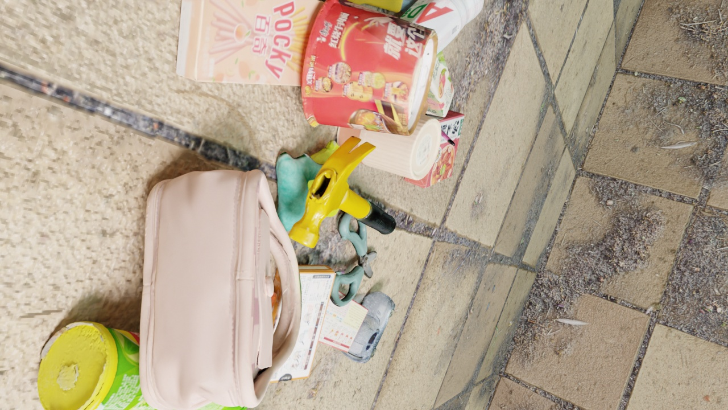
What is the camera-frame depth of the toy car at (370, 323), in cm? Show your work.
Opposite edges: (383, 293), (352, 360)
True span across the line of sight ≈ 12.1 cm
Apparent span = √((383 − 352)² + (360 − 293)²) = 74 px
Focal length ≈ 520 px
Distance from the camera = focal length × true span ÷ apparent span = 520 × 12.1 ÷ 74 = 85.0 cm
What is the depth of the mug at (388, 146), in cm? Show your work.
Opposite edges: (337, 142), (441, 127)
True span across the line of sight ≈ 13.2 cm
Apparent span = √((441 − 337)² + (142 − 127)²) = 105 px
Distance from the camera = focal length × true span ÷ apparent span = 520 × 13.2 ÷ 105 = 65.4 cm
